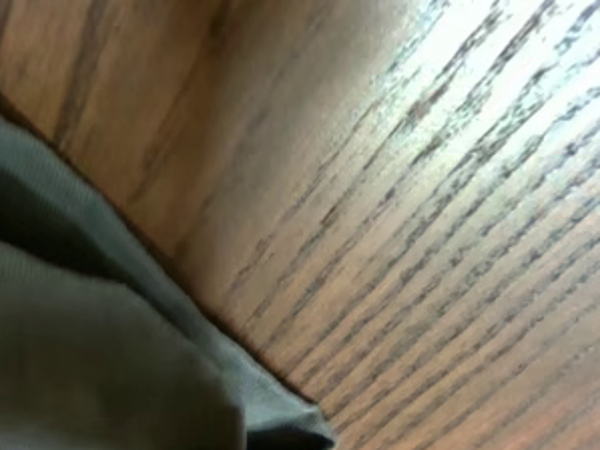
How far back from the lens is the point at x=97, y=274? The depth is 3.2 in.
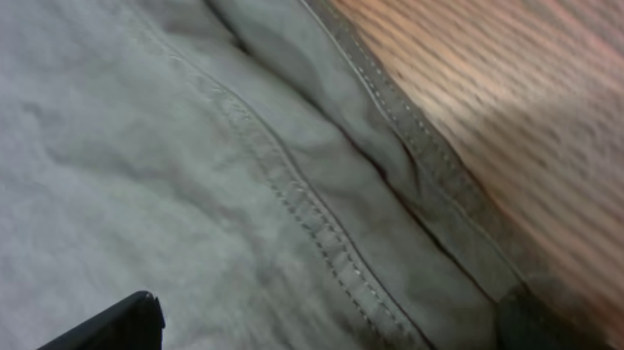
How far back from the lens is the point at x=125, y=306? The depth is 3.3 in.
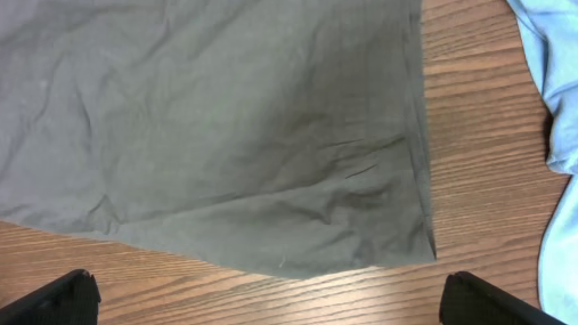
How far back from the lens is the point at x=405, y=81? The depth is 11.6 in.
